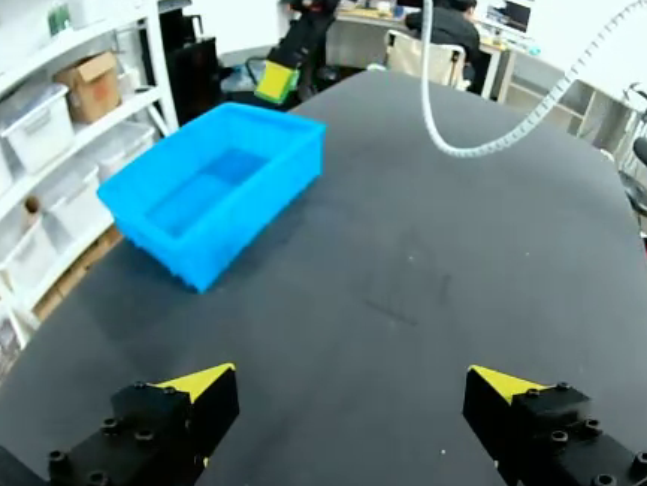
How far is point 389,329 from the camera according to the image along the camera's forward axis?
0.256 metres

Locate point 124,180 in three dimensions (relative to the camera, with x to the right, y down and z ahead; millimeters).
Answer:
(-231, -73, 308)

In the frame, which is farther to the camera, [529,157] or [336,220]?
[529,157]

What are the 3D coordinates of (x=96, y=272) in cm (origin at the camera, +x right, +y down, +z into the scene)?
(-26.4, 3.1, 29.5)

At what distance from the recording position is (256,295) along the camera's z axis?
280mm

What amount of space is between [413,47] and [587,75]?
167.9cm

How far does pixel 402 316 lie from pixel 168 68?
1.607 meters

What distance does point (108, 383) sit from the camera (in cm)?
21.1

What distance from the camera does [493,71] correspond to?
1.827 metres

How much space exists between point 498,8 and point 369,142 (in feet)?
8.865

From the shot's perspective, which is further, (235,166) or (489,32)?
(489,32)

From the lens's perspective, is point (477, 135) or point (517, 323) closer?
point (517, 323)

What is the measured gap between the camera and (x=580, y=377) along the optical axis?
20.8cm

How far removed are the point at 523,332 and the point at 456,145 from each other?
341 millimetres

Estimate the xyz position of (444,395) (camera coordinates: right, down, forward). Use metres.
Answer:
(0.093, 0.120, 0.214)

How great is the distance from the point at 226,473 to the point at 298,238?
232 mm

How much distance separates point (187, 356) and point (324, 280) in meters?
0.143

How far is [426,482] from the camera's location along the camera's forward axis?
0.549ft

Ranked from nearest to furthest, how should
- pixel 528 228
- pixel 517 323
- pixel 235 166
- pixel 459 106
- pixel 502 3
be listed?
pixel 517 323 < pixel 528 228 < pixel 235 166 < pixel 459 106 < pixel 502 3

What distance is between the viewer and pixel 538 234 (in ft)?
1.110

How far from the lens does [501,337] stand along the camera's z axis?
9.68 inches

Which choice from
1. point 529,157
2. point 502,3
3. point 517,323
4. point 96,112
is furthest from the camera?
point 502,3

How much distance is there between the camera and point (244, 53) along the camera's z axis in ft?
6.053
